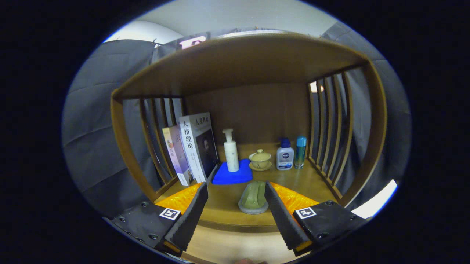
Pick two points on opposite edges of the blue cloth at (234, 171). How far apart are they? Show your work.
True size ≈ 12.9 cm
Edges: (214, 175), (250, 169)
Size in the image = √((250 − 214)² + (175 − 169)²) = 36 px
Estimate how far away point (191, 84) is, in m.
0.303
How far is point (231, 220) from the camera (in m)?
0.218
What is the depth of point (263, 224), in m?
0.197
